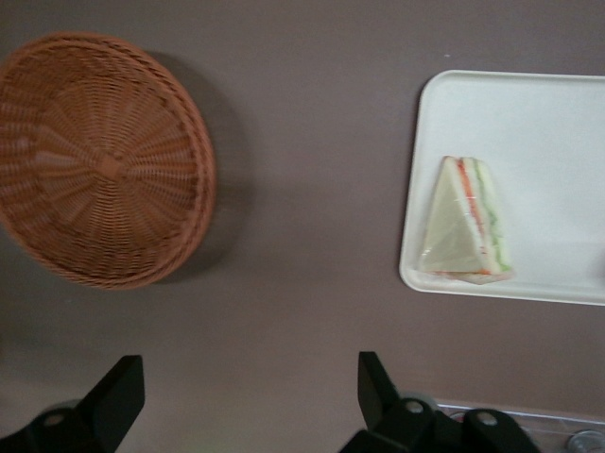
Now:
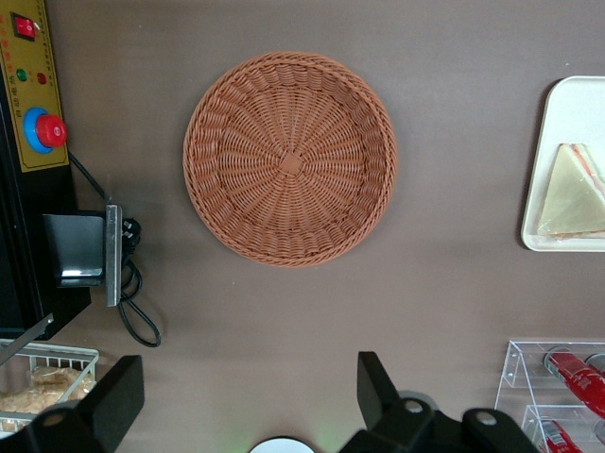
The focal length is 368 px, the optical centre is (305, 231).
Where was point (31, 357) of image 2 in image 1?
out of view
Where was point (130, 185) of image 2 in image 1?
out of view
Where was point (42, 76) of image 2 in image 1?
out of view
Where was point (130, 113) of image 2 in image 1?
out of view
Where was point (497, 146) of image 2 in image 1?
[364, 157]
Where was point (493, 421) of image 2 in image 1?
on the gripper
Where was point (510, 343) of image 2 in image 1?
hidden
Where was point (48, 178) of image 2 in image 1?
out of view
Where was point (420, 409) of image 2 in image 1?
on the gripper
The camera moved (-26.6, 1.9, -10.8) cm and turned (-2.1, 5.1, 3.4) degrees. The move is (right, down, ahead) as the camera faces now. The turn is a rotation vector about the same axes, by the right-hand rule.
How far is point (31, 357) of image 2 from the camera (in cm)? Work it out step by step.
Match in image 1: out of view, so can't triangulate
Estimated depth ≈ 63.7 cm
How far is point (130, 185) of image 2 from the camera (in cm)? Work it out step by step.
Match in image 1: out of view, so can't triangulate
Estimated depth ≈ 56.4 cm
